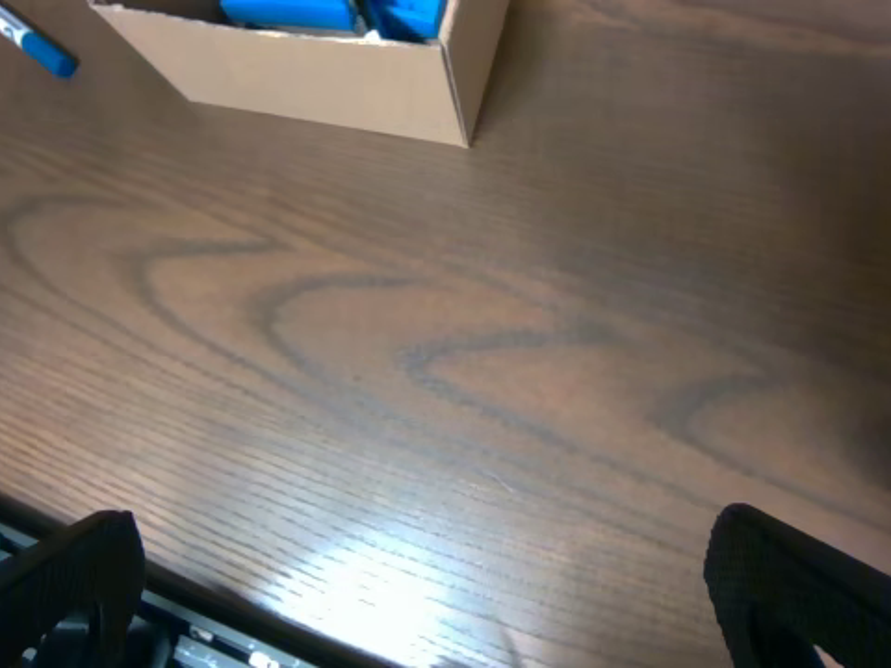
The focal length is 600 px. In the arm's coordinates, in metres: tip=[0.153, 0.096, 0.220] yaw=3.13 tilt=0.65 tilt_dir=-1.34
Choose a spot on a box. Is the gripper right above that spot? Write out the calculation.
Box: at (383, 86)
Going straight down, the gripper lands at: (498, 483)
Gap right in the image ~ -0.050 m
Gap up in the image ~ 0.196 m
Image right, in the arm's axes = (cos(yaw), sin(yaw)) = (cos(3.13), sin(3.13)) = (-1.000, 0.012)
Image up, in the arm's axes = (-sin(yaw), cos(yaw)) = (-0.012, -1.000)
Move = gap right * image right + gap up * image up = -0.050 * (-1.000, 0.012) + 0.196 * (-0.012, -1.000) = (0.048, -0.197) m
New position = tip + move = (0.153, 0.096) + (0.048, -0.197) = (0.201, -0.101) m
Distance to move = sqrt(0.048**2 + (-0.197)**2) = 0.203 m
Lined up (within 0.02 m)? 0.203 >= 0.02, so no
